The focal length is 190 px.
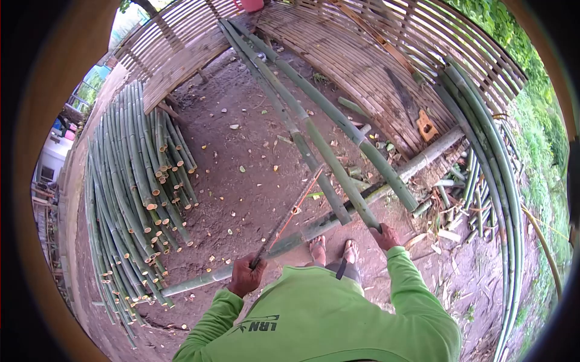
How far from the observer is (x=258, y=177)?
1.41 meters

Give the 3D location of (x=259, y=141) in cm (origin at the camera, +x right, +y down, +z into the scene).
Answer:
(-29.2, -32.7, 148.3)

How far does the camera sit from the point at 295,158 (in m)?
1.40

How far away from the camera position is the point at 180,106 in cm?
171.0

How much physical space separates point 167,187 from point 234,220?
2.184ft

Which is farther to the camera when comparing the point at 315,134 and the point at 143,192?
the point at 143,192

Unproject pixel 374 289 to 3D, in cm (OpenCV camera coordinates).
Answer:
(58.8, 80.8, 112.7)

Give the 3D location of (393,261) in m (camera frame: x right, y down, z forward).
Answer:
(0.295, 0.243, 0.468)

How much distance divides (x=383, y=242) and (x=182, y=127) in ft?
6.49

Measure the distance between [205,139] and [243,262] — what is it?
1510 mm

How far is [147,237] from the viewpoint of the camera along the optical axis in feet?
2.74

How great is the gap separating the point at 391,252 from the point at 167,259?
167.1 centimetres

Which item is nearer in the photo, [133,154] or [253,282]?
[253,282]

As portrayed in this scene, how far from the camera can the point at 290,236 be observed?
28.90 inches

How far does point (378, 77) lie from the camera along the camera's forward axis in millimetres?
834

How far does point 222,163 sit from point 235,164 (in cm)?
12.4

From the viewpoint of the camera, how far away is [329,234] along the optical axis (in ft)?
4.07

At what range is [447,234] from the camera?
42.67 inches

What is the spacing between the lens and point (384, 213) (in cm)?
121.5

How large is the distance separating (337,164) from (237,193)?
934mm

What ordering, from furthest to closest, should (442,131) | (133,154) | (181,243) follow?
(181,243) → (133,154) → (442,131)

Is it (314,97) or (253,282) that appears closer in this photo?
(253,282)

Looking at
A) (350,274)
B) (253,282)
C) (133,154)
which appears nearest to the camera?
(253,282)
